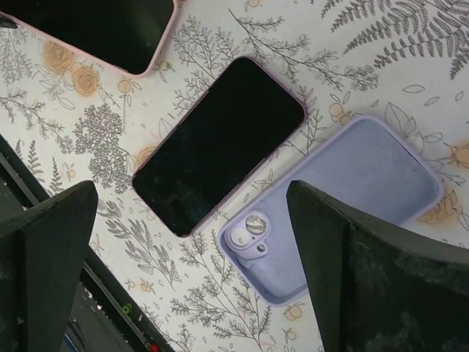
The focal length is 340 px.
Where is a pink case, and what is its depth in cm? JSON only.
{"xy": [175, 3], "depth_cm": 26.6}
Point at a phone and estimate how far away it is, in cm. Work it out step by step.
Pixel: (243, 118)
Edges: (151, 208), (277, 82)
Apparent size = √((277 - 151)² + (208 - 82)²) = 178 px
Actual size ≈ 14.4 cm
Distance = focal length · actual size / apparent size = 340 · 14.4 / 178 = 27.5 cm
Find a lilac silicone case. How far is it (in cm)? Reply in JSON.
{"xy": [363, 166], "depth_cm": 23.7}
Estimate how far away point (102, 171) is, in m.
0.319
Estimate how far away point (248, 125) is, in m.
0.259
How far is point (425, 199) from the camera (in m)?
0.225
